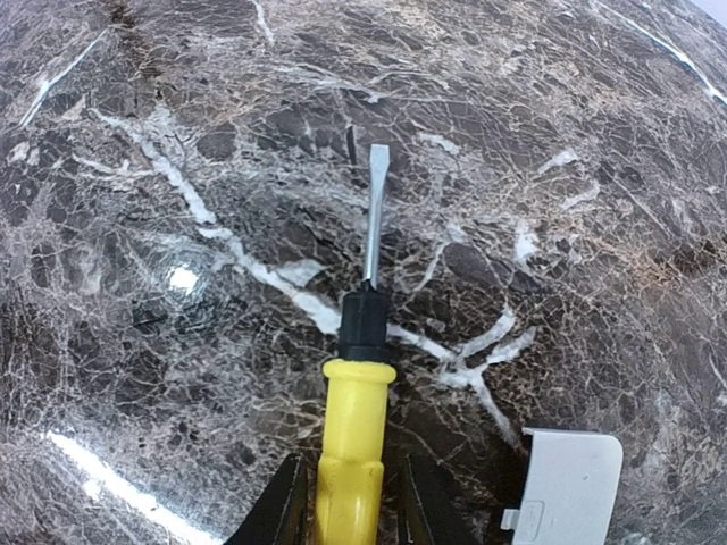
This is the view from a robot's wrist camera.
1. Which object, the surface at (585, 371) or the surface at (418, 95), has more distance to the camera?
The surface at (418, 95).
2. Of the surface at (586, 274) and the surface at (607, 73), which sits deeper in the scene?
The surface at (607, 73).
3. Estimate the distance between the camera and the surface at (382, 457).
4.1 inches.
4. I'd like the distance from the camera to the surface at (122, 377).
4.2 inches.
5. From the camera, how far is the surface at (602, 82)?
5.8 inches.
